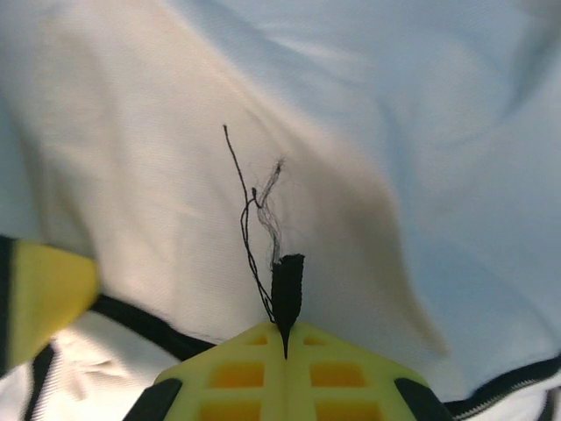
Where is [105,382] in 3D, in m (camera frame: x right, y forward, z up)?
(-0.068, 0.130, -0.065)

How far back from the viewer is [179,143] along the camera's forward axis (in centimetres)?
12.2

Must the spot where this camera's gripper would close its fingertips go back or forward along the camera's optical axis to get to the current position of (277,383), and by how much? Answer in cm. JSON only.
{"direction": "back", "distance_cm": 3.1}

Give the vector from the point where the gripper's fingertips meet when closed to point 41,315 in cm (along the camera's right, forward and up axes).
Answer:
(-7.1, 0.5, 0.5)

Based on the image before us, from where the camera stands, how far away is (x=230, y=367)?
0.071 m

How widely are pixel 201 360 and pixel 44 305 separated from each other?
60 millimetres

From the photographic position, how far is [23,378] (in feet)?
0.469

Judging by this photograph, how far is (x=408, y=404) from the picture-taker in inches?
2.18

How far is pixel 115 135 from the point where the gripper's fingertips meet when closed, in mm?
91

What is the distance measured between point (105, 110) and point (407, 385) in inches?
4.86

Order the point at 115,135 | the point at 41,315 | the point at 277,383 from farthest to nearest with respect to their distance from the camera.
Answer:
1. the point at 115,135
2. the point at 41,315
3. the point at 277,383

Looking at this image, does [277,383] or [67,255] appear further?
[67,255]

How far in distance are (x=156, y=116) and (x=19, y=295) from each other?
6.9 cm

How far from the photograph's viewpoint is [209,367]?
68mm

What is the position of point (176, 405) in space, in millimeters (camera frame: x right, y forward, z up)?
(-17, 56, -32)

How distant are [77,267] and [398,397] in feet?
0.347

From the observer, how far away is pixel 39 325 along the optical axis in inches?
3.82

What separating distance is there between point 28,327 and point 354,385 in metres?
0.088

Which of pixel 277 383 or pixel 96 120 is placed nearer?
pixel 277 383

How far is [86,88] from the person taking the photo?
0.120 m

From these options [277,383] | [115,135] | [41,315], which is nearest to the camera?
[277,383]

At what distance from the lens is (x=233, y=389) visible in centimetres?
6.0

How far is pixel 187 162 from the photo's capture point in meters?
0.122

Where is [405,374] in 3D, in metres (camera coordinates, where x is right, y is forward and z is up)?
(0.023, 0.064, -0.030)

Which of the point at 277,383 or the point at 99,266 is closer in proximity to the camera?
the point at 277,383
